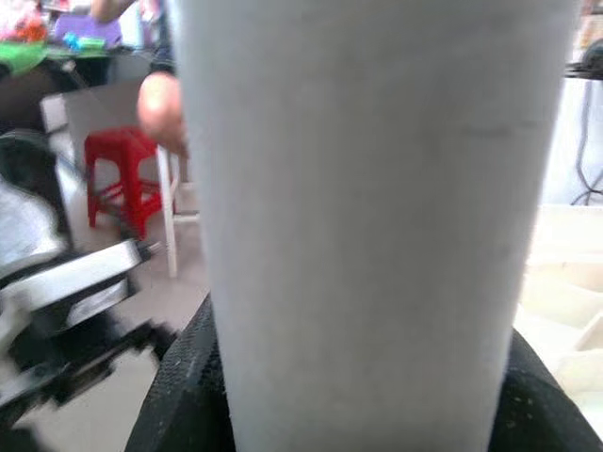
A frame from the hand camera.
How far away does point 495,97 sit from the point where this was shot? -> 4.8 centimeters.
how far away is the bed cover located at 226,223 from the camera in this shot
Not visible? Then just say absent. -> absent
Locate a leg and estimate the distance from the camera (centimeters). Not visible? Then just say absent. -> 372,217, 5.2 centimeters
